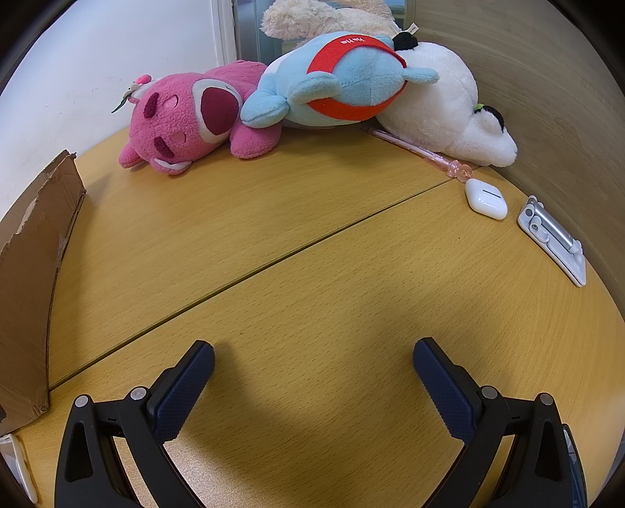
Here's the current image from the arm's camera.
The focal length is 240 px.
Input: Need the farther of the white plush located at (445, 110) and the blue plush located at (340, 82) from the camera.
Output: The white plush.
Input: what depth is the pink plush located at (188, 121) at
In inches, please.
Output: 6.8 inches.
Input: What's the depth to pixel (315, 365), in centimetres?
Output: 11.3 centimetres.
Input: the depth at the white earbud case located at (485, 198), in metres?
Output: 0.169 metres.
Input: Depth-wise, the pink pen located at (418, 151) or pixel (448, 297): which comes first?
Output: Pixel (448, 297).
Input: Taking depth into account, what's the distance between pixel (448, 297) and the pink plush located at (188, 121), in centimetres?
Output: 26.2 centimetres.
